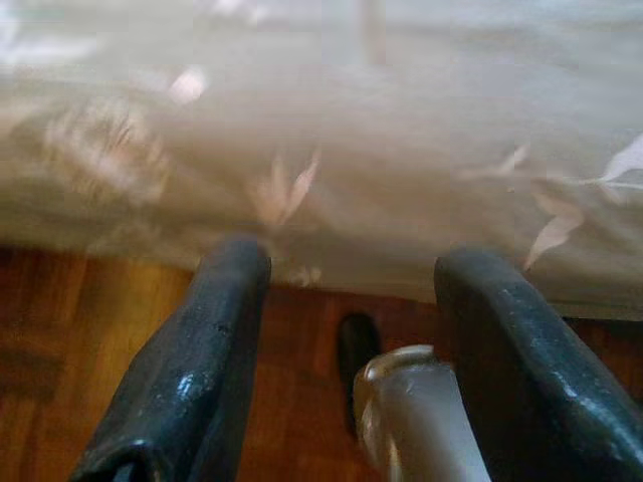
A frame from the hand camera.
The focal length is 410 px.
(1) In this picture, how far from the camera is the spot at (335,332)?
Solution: 28 in, roughly.
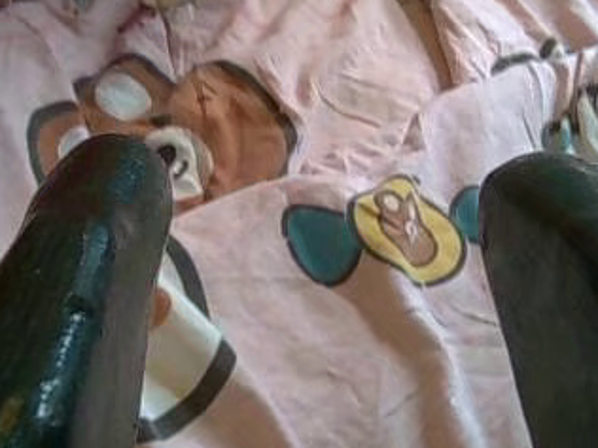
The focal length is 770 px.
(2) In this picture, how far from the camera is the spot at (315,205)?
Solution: 17 in, roughly.
